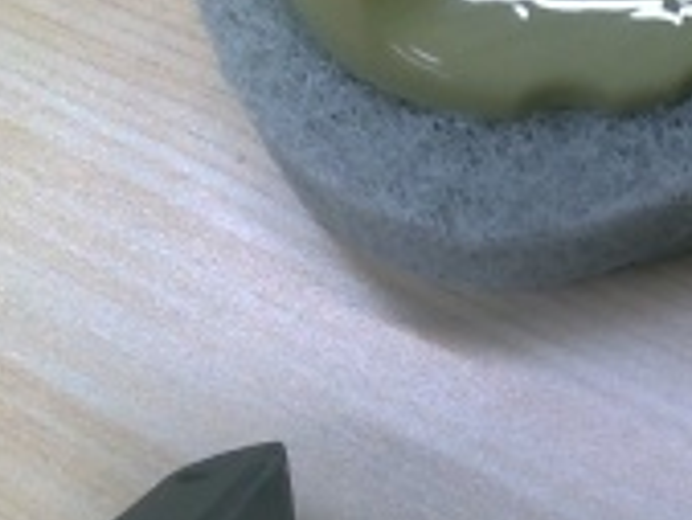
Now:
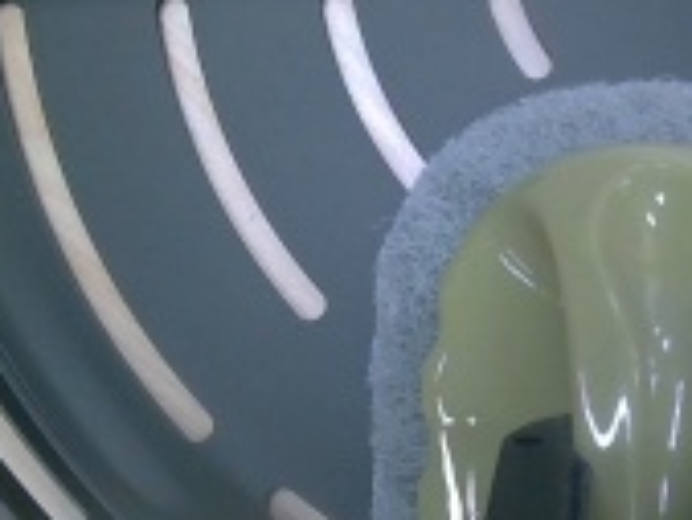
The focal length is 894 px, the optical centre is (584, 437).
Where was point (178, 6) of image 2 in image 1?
out of view
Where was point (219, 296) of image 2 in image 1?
out of view
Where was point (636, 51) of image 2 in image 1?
out of view
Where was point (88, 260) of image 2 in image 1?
out of view
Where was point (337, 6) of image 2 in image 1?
out of view
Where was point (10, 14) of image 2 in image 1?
out of view
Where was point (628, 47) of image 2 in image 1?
out of view
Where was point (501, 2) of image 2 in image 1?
out of view
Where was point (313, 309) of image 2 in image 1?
out of view
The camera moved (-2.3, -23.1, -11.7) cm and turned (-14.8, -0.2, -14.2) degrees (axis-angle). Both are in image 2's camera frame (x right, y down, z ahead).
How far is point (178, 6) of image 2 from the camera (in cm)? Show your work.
In image 1: out of view, so can't triangulate
Estimated depth ≈ 22.0 cm
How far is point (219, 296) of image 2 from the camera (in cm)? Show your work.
In image 1: out of view, so can't triangulate
Estimated depth ≈ 21.9 cm
